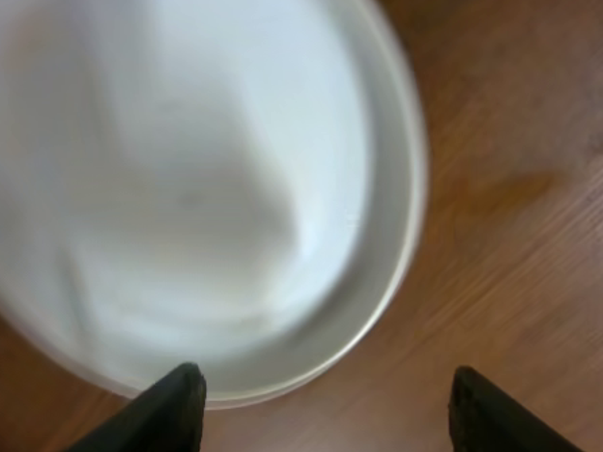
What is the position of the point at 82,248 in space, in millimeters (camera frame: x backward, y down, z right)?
(-206, 11, -100)

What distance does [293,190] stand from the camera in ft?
0.578

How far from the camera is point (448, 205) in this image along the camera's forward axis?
166mm

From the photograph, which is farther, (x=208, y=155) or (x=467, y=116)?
(x=208, y=155)

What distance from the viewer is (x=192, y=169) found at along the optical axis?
0.184 m

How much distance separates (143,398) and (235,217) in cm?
11.4

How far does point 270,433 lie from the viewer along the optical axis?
0.222m

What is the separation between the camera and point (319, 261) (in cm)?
18.3

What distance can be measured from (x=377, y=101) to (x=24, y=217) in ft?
0.526

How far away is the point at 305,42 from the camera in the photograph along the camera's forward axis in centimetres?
15.8

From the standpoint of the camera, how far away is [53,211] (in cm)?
20.1

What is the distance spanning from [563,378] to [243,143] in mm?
162

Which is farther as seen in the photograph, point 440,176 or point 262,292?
point 262,292

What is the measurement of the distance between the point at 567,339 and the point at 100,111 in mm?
211

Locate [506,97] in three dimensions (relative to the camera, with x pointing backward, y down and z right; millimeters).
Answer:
(-150, -45, 72)

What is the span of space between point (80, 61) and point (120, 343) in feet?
0.405

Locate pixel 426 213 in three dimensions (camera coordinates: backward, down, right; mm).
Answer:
(-169, -5, 49)

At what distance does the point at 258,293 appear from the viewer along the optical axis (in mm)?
194

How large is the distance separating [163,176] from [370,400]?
0.137m

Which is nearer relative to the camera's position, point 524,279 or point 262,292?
point 524,279

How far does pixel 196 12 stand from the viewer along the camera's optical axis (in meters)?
0.163
